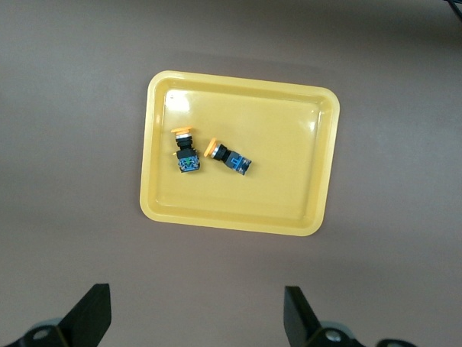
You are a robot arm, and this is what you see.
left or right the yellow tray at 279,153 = Right
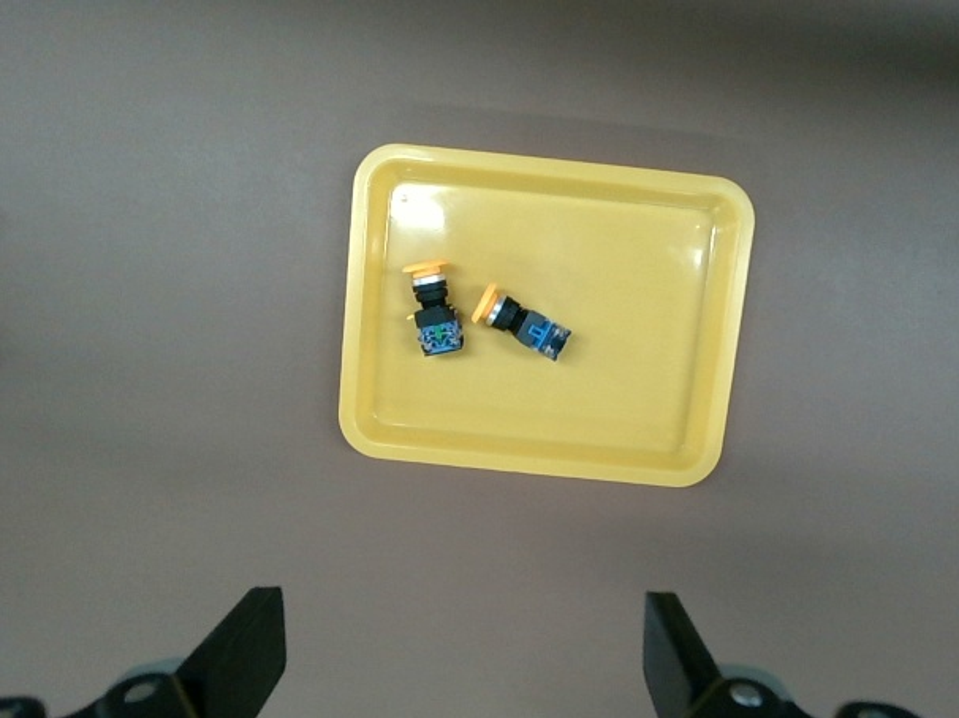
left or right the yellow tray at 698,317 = Right
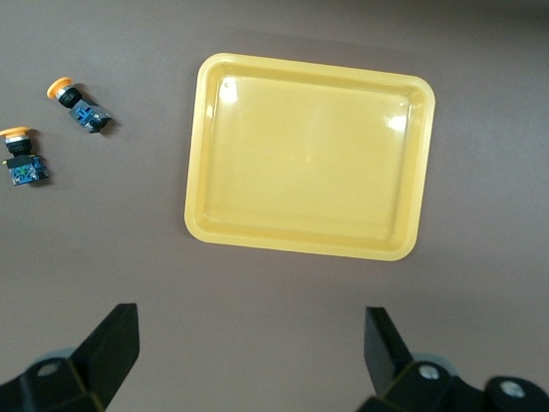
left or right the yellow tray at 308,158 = Right
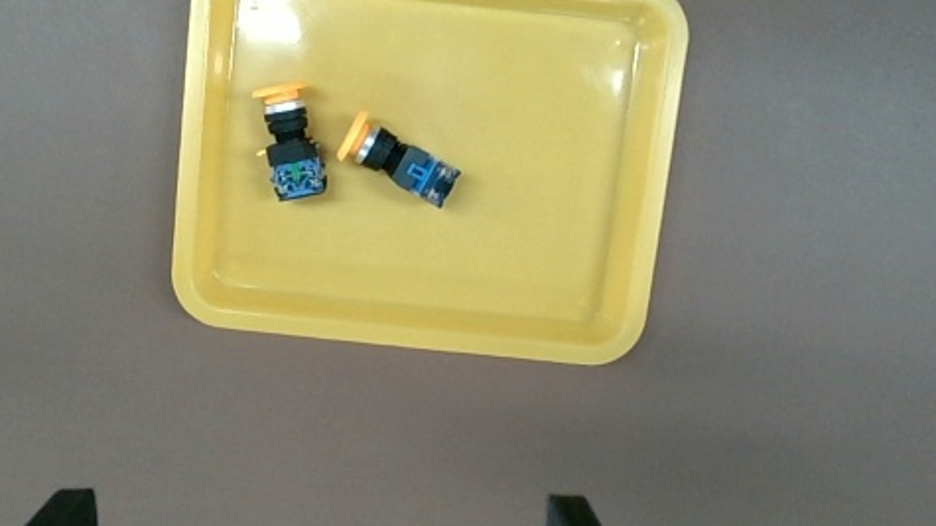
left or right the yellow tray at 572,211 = Right
